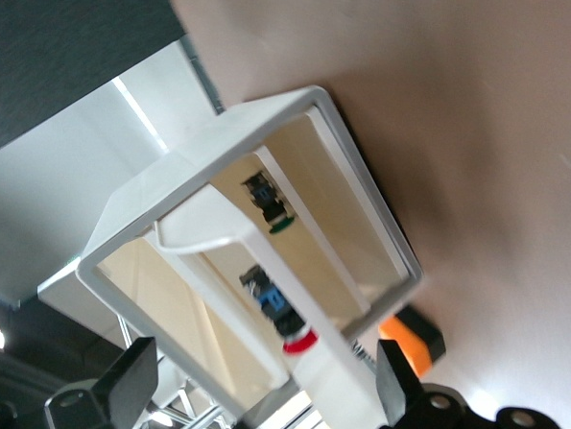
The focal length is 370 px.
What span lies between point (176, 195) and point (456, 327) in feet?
1.31

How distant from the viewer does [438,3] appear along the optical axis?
0.21 meters

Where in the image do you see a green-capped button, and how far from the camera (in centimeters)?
(279, 226), 47.3 centimeters

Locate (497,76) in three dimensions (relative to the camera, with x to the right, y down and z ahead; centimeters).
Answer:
(11.8, -7.7, 20.5)

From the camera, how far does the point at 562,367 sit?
1.080 feet

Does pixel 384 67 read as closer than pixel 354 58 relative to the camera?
Yes

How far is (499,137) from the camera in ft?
0.76

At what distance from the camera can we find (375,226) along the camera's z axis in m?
0.44

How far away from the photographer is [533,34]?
17.5cm

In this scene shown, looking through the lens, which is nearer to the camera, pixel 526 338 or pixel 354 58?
pixel 354 58

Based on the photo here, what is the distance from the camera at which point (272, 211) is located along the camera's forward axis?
0.47 metres

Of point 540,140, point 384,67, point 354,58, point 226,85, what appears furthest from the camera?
point 226,85

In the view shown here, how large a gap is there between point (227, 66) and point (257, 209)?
0.938ft

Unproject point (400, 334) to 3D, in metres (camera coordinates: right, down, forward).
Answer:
(0.187, 0.195, 0.598)

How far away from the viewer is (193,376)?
40.5 cm

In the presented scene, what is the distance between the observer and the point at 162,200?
34.4cm

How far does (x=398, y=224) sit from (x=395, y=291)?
92 millimetres

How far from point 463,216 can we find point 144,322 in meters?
0.31
